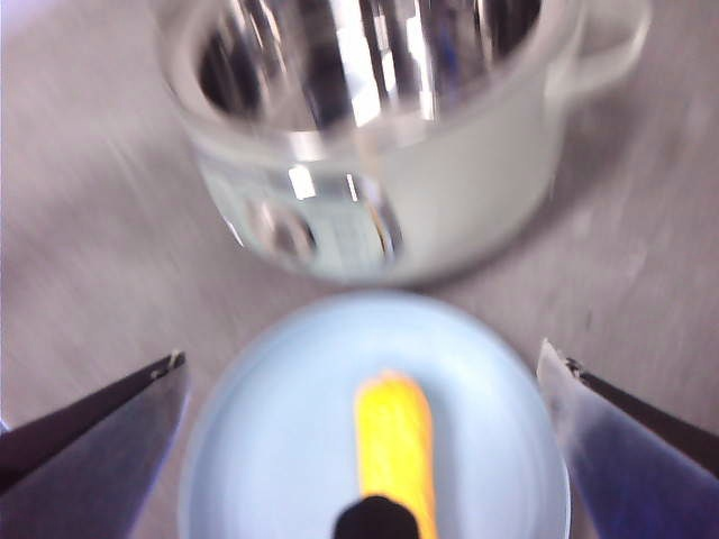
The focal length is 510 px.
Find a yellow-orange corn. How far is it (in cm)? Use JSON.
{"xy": [393, 412], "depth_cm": 25.8}
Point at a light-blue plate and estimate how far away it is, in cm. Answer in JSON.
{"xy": [271, 472], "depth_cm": 29.1}
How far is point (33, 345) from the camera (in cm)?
38.3
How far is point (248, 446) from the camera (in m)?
0.300
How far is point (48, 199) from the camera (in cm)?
47.7
